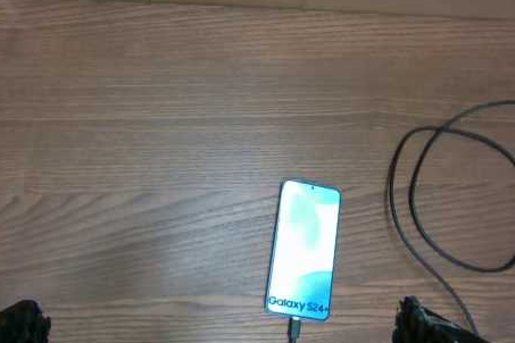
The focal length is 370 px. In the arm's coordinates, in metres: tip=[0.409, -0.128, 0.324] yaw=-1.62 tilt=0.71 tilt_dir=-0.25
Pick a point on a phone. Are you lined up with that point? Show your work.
Phone: at (308, 212)
Going straight down, the gripper lands at: (173, 288)
Offset right in the picture ~ 0.158 m
Offset up in the picture ~ 0.089 m
Picture right, in the arm's axes = (cos(yaw), sin(yaw)) = (cos(-1.62), sin(-1.62)) = (-0.049, -0.999)
Picture up, in the arm's axes = (-sin(yaw), cos(yaw)) = (0.999, -0.049)
Move = offset right * picture right + offset up * picture up = 0.158 * (-0.049, -0.999) + 0.089 * (0.999, -0.049) = (0.081, -0.162) m
New position = tip + move = (0.409, -0.128) + (0.081, -0.162) = (0.490, -0.290) m
Length of the move = sqrt(0.081**2 + (-0.162)**2) = 0.181 m
Lined up (within 0.02 m)? 0.181 >= 0.02, so no
